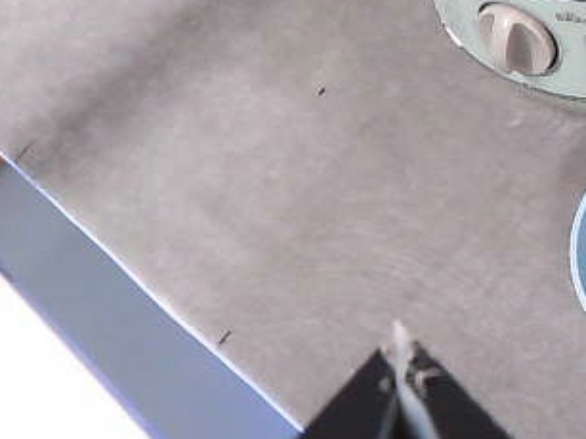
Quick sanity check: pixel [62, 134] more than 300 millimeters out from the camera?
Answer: Yes.
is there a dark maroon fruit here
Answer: No.
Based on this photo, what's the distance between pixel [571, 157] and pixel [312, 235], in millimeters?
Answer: 145 millimeters.
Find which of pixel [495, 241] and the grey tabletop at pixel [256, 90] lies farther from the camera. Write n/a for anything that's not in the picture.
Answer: The grey tabletop at pixel [256, 90].
